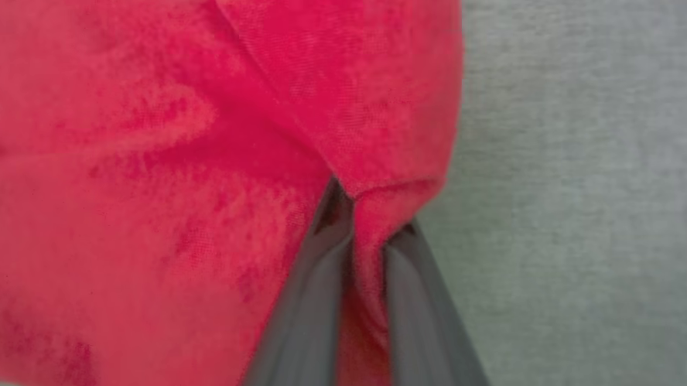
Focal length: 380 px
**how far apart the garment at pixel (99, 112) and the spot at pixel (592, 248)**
16.1 cm.

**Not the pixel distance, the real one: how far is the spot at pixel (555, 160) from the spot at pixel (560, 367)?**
6.7 cm.

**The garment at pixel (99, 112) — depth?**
11.7 cm.

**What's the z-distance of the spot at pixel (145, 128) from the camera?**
11.9 cm.

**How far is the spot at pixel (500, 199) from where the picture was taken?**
12.0 cm.

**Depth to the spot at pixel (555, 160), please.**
11.6 cm.

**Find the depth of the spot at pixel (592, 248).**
11.8 cm.

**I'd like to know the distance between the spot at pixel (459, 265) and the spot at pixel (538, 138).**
4.8 cm.

